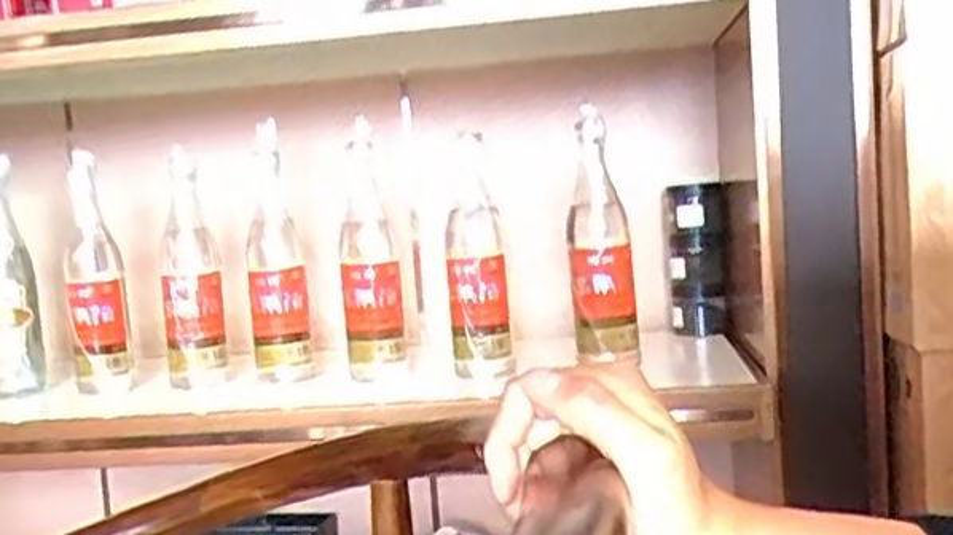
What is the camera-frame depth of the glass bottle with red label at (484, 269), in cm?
107.6
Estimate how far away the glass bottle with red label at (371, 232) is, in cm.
110.5
